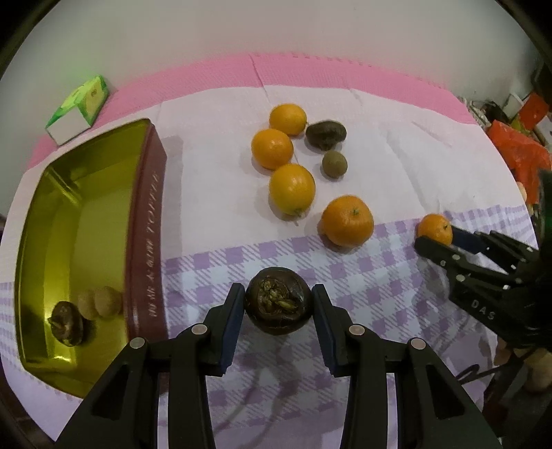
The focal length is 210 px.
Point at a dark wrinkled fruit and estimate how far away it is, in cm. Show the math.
Location: (278, 298)
Endpoints: (254, 277), (302, 325)
Size in pixels = √((302 - 254)² + (325 - 277)²) = 68 px
True size ≈ 3.7 cm
Depth = focal length · true size / size in pixels = 210 · 3.7 / 68 = 11.4 cm
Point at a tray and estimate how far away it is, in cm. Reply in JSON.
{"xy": [114, 178], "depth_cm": 18.0}
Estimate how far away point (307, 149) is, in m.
0.21
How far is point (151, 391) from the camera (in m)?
0.05
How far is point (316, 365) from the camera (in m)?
0.13
